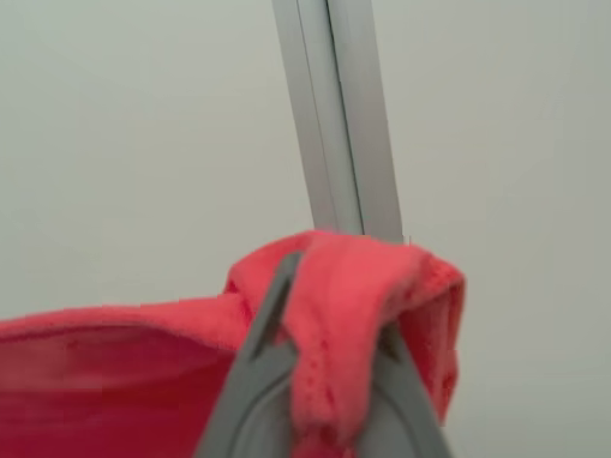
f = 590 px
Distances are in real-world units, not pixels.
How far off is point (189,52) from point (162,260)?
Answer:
0.176 m.
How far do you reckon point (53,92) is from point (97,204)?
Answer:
0.099 m.
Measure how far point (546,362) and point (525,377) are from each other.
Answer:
0.021 m.
